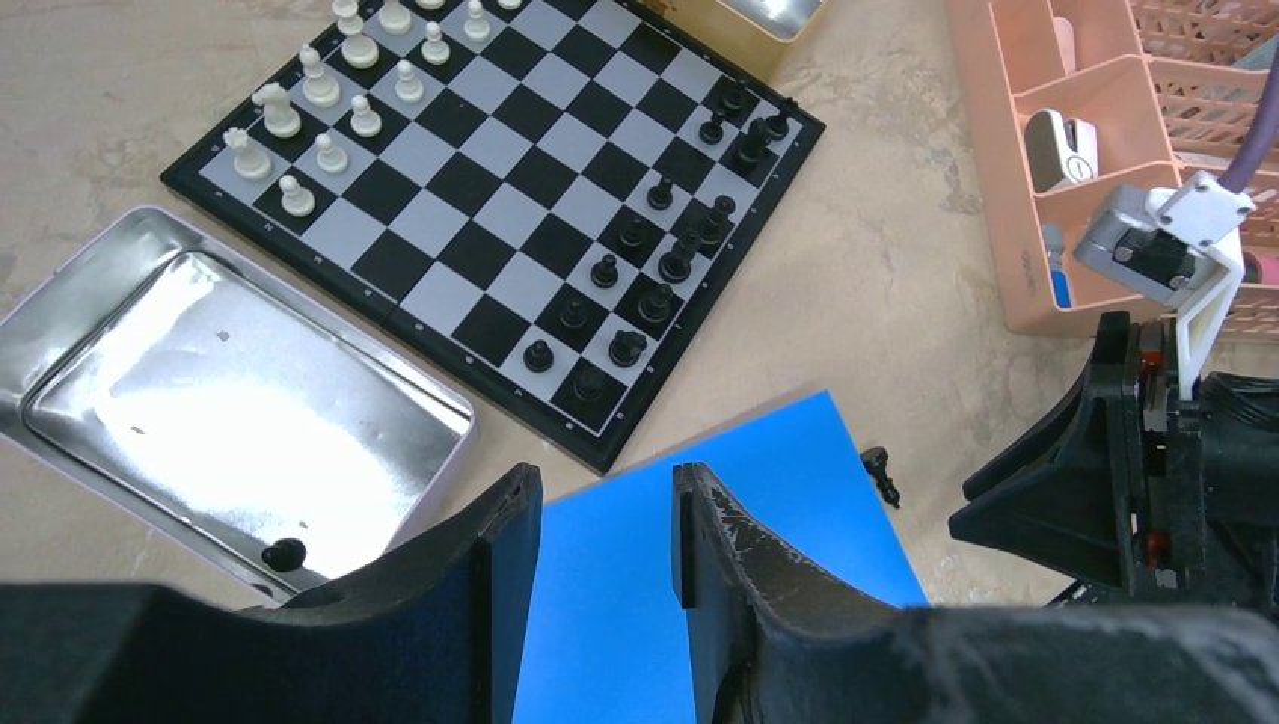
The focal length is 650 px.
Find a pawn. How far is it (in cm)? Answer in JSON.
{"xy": [294, 196], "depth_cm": 34.2}
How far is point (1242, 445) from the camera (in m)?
0.235
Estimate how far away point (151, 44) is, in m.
0.374
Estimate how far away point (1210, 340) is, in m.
0.231
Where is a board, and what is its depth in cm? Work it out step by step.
Position in the image: (454, 237)
Edge pixels: (316, 39), (716, 301)
Apparent span = √((716 − 316)² + (301 − 39)²) = 478 px
Real span ≈ 28.2 cm
Distance from the camera = focal length × real span ÷ apparent span = 650 × 28.2 ÷ 478 = 38.3 cm
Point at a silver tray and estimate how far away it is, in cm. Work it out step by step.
Position in the image: (198, 391)
Edge pixels: (155, 526), (295, 289)
Apparent span = √((295 − 155)² + (526 − 289)²) = 275 px
Real span ≈ 12.9 cm
Distance from the camera = focal length × real span ÷ apparent span = 650 × 12.9 ÷ 275 = 30.5 cm
